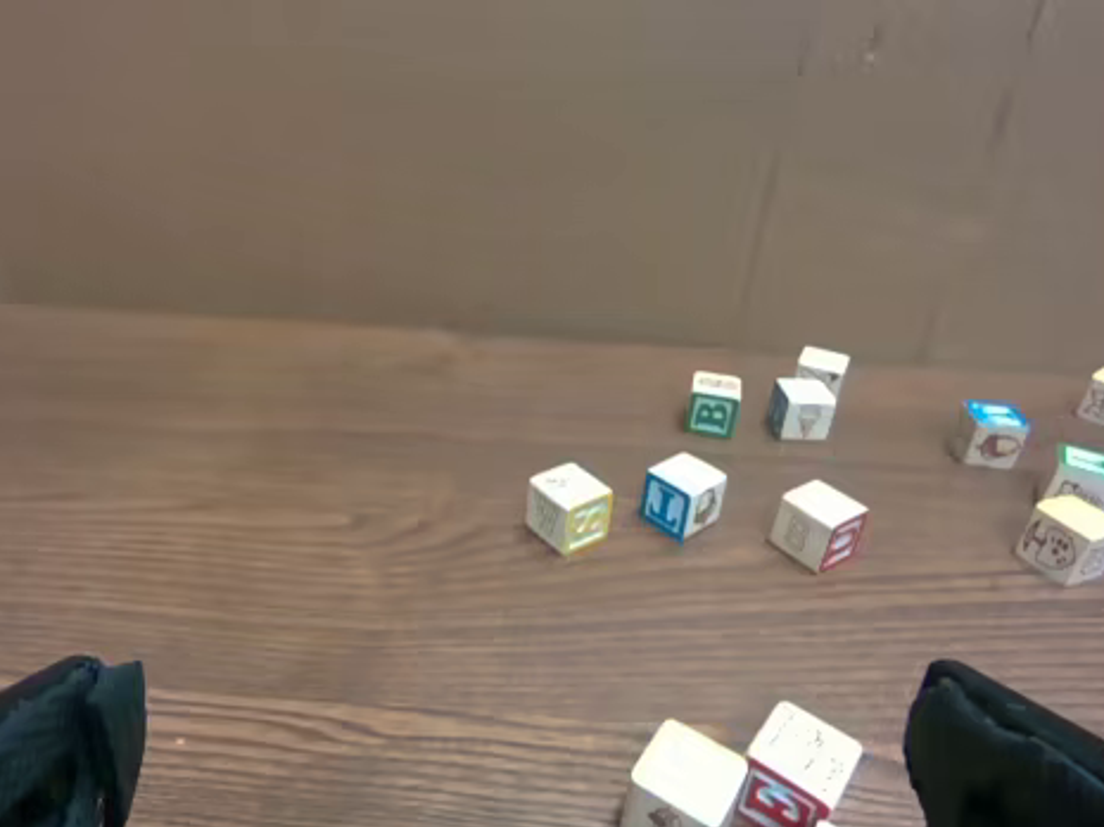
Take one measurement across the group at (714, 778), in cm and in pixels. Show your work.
True size ~ 7.0 cm
Edge pixels: (632, 778), (848, 778)
Size in the image = 848 - 632 = 216 px
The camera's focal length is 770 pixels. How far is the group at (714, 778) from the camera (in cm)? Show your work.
Distance from the camera = focal length * true size / size in the image = 770 * 7.0 / 216 = 25.0 cm
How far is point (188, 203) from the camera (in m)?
0.617
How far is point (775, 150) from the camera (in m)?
0.543
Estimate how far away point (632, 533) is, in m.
0.401
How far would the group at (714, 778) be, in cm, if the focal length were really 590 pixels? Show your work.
Distance from the camera = focal length * true size / size in the image = 590 * 7.0 / 216 = 19.1 cm
